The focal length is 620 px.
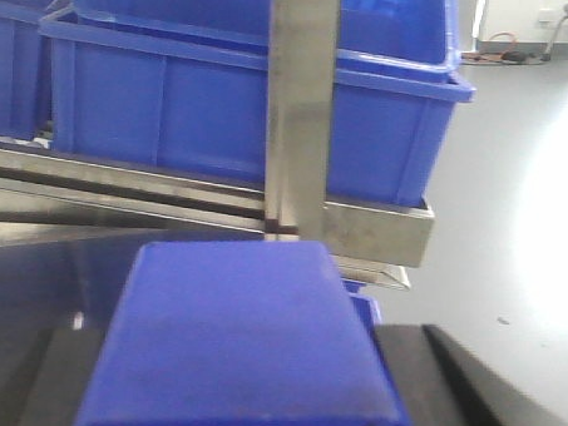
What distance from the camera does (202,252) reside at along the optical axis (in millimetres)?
142

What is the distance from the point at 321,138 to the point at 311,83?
0.187 feet

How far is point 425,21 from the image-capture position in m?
0.83

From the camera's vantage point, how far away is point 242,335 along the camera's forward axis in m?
0.11

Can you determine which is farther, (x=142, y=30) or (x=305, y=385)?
(x=142, y=30)

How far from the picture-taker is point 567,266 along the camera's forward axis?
2034mm

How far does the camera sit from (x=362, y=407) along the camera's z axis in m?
0.09

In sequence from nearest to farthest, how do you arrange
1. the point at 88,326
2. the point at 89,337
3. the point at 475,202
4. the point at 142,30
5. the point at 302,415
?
the point at 302,415 → the point at 89,337 → the point at 88,326 → the point at 142,30 → the point at 475,202

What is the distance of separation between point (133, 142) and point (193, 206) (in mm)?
105

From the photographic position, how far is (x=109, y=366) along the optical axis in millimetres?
94

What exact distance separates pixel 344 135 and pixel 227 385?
0.63m

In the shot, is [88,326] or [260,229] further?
[260,229]

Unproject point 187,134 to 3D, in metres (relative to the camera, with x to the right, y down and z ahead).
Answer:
(-0.111, -0.091, 0.712)

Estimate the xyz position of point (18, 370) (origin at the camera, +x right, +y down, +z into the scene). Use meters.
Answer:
(-0.045, 0.027, 0.103)

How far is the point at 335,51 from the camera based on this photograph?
59.0 cm

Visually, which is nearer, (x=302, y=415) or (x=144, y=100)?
(x=302, y=415)

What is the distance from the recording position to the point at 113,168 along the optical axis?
0.69 m

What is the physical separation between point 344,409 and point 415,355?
3.3 cm

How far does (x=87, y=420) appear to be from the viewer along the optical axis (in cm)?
8.1

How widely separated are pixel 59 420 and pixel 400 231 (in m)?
0.65

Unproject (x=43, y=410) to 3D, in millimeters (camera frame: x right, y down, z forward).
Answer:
(-38, 31, 96)

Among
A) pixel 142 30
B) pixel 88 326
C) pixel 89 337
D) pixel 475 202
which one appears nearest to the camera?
pixel 89 337

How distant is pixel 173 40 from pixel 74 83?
126mm
